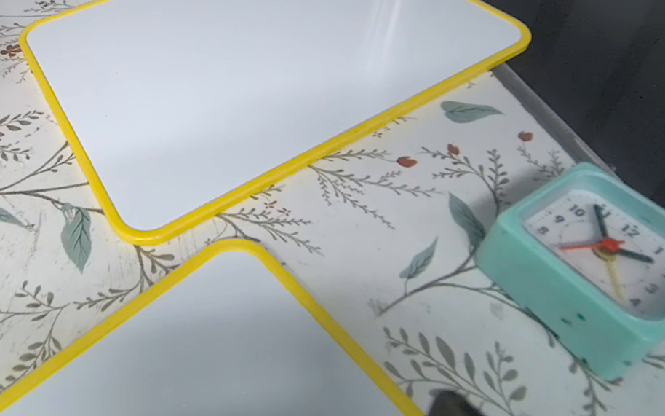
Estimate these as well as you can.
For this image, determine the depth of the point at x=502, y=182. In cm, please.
29.3

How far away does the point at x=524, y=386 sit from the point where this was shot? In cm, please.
22.8

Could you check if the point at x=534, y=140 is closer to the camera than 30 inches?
Yes.

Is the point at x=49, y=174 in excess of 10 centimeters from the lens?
Yes.

